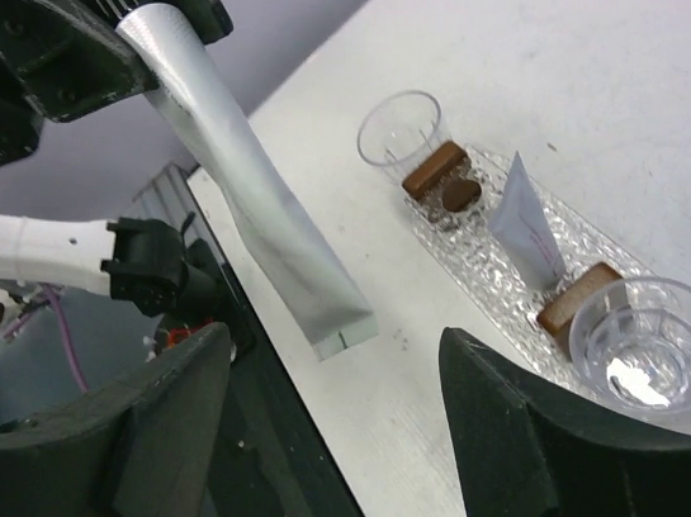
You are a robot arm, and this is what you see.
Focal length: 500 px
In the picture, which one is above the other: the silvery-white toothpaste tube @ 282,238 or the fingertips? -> The silvery-white toothpaste tube @ 282,238
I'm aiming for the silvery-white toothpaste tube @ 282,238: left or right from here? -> Left
